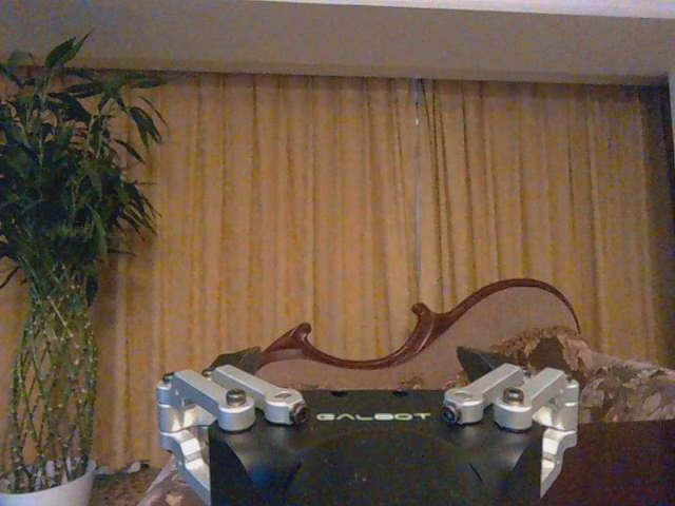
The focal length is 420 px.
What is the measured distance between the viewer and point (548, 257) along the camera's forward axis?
2.627 meters

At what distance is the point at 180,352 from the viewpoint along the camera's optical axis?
2.364 meters

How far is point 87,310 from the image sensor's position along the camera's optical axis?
5.810 feet

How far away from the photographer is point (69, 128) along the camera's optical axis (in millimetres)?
1647

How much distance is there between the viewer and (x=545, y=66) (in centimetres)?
234.5

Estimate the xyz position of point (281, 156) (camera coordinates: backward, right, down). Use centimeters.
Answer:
(-247.3, -34.7, -60.4)

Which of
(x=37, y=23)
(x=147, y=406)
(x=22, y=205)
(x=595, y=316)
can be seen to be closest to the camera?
(x=22, y=205)

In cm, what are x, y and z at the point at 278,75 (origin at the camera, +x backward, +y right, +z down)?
(-250.5, -36.6, -110.7)

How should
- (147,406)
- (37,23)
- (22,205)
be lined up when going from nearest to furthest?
(22,205)
(37,23)
(147,406)

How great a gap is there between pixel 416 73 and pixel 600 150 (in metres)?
1.350

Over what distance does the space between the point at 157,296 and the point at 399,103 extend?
6.055 ft

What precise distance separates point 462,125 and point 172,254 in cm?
193.9

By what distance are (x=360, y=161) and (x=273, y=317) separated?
3.505 ft

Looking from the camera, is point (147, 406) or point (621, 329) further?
point (621, 329)

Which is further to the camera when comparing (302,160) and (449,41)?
(302,160)

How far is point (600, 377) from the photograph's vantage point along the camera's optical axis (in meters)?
1.588

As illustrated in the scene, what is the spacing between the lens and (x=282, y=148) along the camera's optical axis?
8.127 feet

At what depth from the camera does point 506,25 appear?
75.57 inches

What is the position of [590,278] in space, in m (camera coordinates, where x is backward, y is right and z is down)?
(-2.647, 1.611, 0.136)

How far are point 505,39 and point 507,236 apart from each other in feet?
3.713

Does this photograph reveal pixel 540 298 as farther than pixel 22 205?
Yes

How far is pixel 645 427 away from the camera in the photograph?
30.49 inches

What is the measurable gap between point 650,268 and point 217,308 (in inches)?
108.48
